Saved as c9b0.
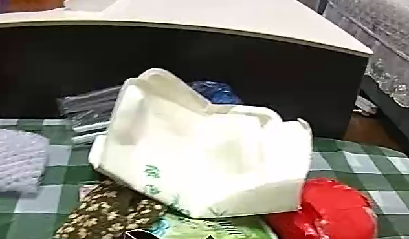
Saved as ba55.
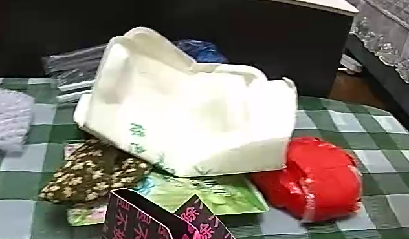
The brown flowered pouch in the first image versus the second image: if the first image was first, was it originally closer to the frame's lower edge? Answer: yes
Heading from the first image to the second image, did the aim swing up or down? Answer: down
